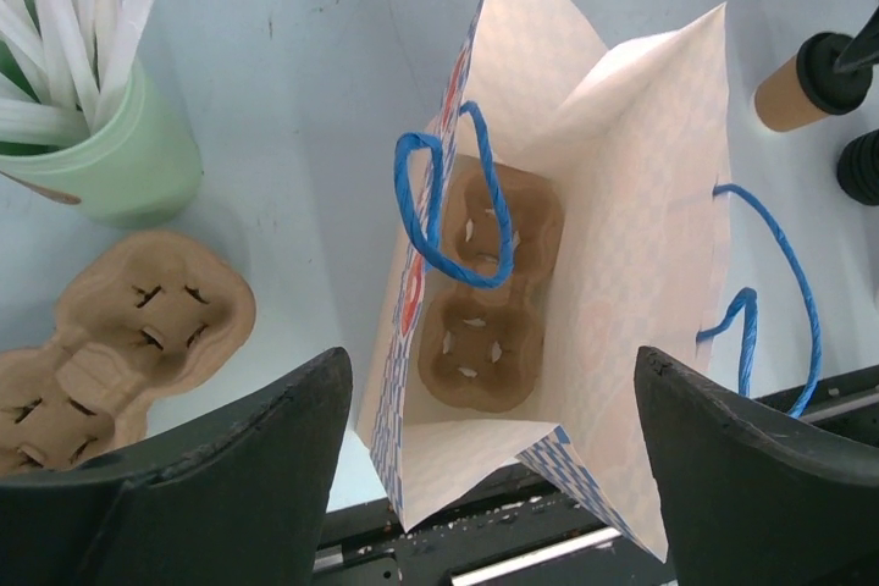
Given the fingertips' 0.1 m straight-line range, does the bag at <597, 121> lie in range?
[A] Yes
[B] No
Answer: [B]
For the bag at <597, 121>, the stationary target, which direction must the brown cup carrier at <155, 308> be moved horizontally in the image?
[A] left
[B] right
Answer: [B]
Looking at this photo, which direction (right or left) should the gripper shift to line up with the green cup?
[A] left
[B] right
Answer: [A]
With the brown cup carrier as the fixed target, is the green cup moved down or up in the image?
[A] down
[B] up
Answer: [A]
